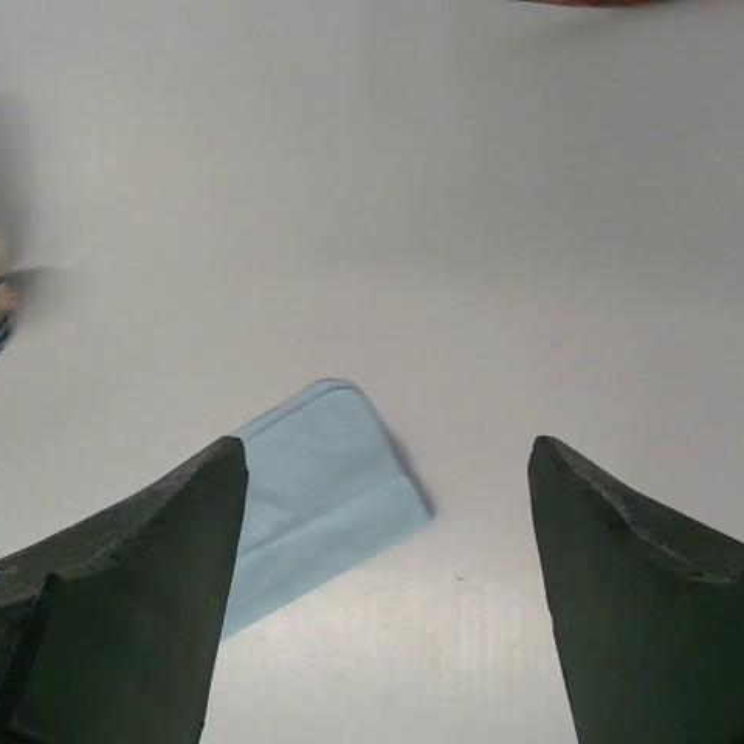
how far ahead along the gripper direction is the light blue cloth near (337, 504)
4.2 cm

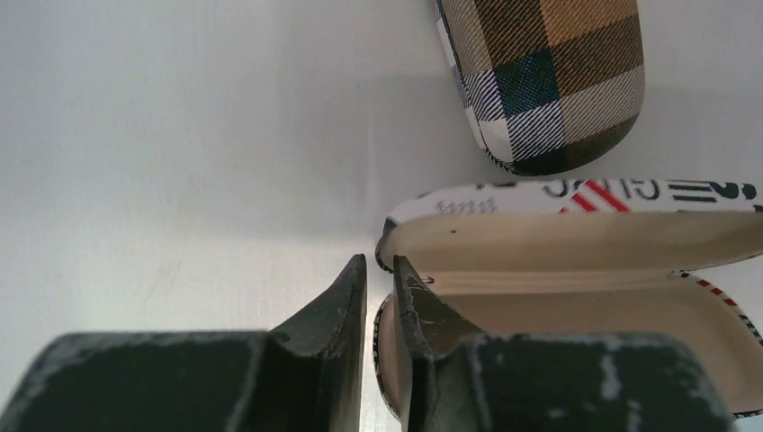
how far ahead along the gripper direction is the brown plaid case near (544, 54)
3.4 cm

